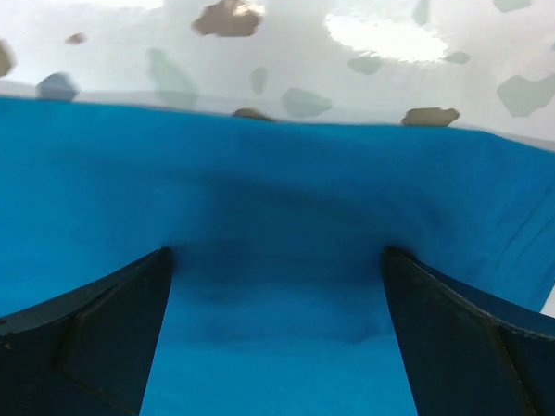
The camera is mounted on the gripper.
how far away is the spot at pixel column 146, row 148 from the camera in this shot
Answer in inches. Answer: Somewhere near 5.1 in.
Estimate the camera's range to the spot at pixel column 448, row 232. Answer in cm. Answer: 14.2 cm from the camera.
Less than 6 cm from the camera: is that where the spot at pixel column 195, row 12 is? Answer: No.
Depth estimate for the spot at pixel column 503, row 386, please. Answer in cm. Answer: That's 6.8 cm.
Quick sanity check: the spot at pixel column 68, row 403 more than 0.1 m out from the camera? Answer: No.
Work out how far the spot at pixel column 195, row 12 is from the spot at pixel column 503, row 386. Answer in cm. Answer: About 12.8 cm.
